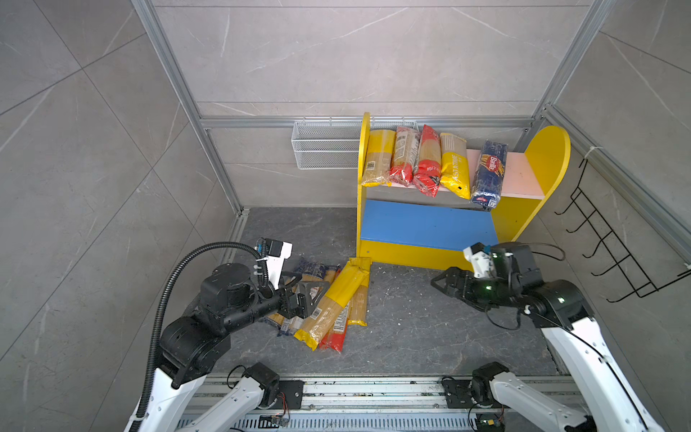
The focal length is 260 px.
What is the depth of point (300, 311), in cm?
49.4
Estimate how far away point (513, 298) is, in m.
0.47
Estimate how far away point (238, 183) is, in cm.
120.0
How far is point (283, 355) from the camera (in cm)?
82.4
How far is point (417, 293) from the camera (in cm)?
95.8
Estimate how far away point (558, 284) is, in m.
0.45
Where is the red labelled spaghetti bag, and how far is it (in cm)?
(404, 176), 68.6 cm
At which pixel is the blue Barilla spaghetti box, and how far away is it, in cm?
(488, 188), 65.4 cm
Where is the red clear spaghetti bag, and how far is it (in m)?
(333, 340), 0.808 m
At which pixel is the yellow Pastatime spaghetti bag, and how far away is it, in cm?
(457, 180), 68.1 cm
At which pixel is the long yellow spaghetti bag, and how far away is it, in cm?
(311, 330), 80.5 cm
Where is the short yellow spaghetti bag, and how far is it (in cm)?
(358, 306), 89.3 cm
